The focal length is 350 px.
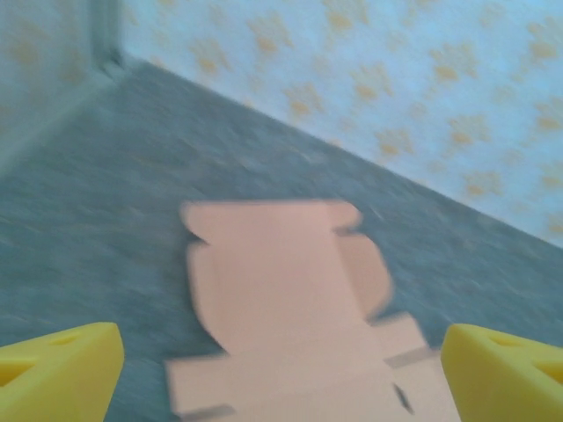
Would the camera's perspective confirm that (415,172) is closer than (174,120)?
No

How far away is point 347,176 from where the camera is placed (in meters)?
0.471

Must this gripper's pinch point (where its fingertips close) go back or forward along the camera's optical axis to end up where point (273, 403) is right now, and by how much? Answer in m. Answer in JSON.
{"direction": "forward", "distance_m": 0.172}

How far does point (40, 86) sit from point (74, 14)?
0.097 meters

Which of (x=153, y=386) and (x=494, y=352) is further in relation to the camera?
(x=153, y=386)

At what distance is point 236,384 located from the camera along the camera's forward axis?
26.5 cm

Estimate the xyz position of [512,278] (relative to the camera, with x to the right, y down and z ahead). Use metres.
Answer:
(0.309, 0.087, 0.451)

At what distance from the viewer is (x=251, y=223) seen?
0.366m

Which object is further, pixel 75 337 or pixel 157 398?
pixel 157 398

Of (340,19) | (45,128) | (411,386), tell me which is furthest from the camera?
(340,19)

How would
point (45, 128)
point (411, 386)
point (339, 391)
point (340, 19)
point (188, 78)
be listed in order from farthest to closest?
point (188, 78), point (340, 19), point (45, 128), point (411, 386), point (339, 391)

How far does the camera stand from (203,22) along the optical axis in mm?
441

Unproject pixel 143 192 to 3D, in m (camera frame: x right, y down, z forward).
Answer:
(-0.134, -0.020, 0.347)

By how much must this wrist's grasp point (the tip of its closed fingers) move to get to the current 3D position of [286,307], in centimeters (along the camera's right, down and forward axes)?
(0.7, 5.3, 22.6)

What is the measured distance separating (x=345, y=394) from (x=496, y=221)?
389mm

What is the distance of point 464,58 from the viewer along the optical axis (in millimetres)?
393

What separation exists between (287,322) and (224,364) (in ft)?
0.220

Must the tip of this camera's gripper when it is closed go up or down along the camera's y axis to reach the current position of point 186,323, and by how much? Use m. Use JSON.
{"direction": "down", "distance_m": 0.056}

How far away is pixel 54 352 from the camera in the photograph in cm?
7.3

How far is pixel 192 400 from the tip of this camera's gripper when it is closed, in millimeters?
196

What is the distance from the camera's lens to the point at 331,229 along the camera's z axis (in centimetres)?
39.8

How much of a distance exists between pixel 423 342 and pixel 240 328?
0.188 m

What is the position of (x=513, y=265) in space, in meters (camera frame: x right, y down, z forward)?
(0.322, 0.074, 0.468)

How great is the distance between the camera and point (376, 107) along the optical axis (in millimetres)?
461

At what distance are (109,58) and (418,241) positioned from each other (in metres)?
0.485

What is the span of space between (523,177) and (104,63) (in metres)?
0.600

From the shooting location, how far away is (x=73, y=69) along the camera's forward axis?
0.447 meters
